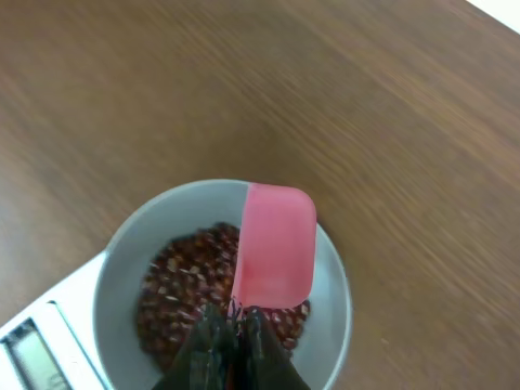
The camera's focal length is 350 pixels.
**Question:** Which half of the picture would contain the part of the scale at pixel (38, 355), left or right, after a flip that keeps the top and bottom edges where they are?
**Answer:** right

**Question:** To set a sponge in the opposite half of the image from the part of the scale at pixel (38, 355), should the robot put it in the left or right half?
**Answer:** right

